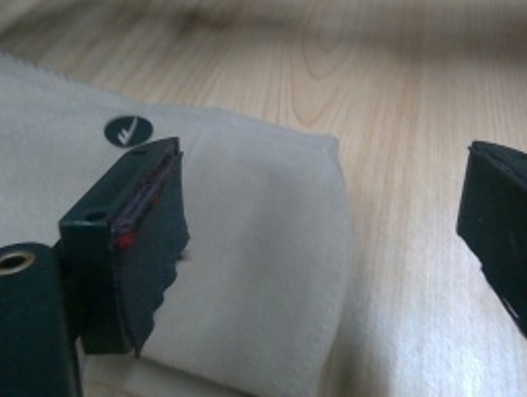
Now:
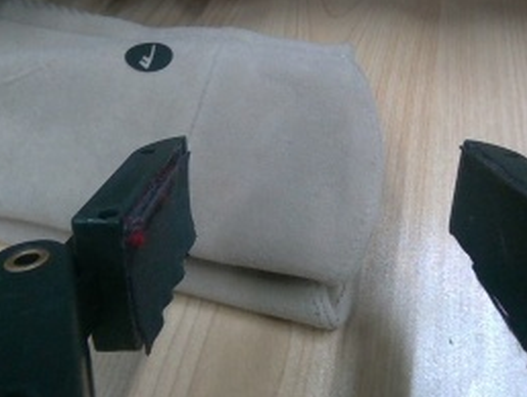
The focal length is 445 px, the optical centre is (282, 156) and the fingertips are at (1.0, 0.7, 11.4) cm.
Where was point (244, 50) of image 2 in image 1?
[225, 132]
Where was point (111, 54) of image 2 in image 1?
[90, 124]
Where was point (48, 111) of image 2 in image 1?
[18, 175]
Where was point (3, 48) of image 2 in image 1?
out of view
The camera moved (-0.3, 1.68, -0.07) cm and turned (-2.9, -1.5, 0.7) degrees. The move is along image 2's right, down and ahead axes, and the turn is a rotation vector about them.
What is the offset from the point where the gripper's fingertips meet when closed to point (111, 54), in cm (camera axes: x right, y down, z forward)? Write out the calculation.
Same point in image 1: (90, 124)
Lens distortion: small
Without the rotation = (90, 124) rotated by (2.9, 1.5, -0.7) degrees = (102, 104)
Parallax in y = 104 - 54 = 50 px
Pixels from centre = 104 - 156 = -52 px
Depth = (focal length * move down - pixels from centre * move ahead) / parallax = (445 * 1.68 - (-52) * (-0.07)) / 50 = (747.6 - 3.64) / 50 = 743.96 / 50 = 14.9 cm
Right of the camera = (x - centre x) * depth / focal length = (111 - 282) * 14.9 / 445 = -5.7 cm
Down from the camera = (y - centre y) * depth / focal length = (54 - 156) * 14.9 / 445 = -3.4 cm
Offset = (right, down, depth) - fingertips = (-5.7, -3.4, 14.9) - (1.0, 0.7, 11.4) = (-6.7, -4.1, 3.5) cm
Between the fingers? no
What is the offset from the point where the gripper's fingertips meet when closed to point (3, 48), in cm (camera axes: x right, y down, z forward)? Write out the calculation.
Same point in image 1: out of view, so can't triangulate
Depth by eye ~ 14.8 cm
Right of the camera = (x - centre x) * depth / focal length = (3 - 282) * 14.8 / 445 = -9.3 cm
Down from the camera = (y - centre y) * depth / focal length = (48 - 156) * 14.8 / 445 = -3.6 cm
Offset = (right, down, depth) - fingertips = (-9.3, -3.6, 14.8) - (1.0, 0.7, 11.4) = (-10.3, -4.3, 3.4) cm
Between the fingers? no
